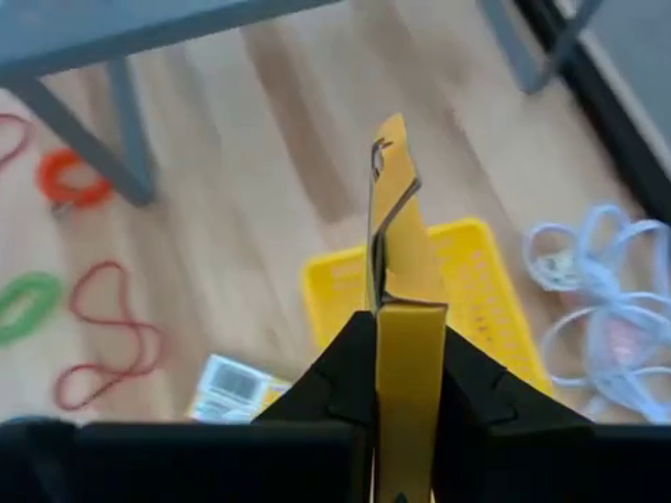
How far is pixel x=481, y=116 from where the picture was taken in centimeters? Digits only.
35.0
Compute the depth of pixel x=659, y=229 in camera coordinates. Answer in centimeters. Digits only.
28.2
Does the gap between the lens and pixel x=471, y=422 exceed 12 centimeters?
No.
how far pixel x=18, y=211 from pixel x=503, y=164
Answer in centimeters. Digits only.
35.7
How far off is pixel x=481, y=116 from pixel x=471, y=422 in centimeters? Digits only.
32.9
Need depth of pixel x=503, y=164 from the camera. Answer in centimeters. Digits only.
33.7
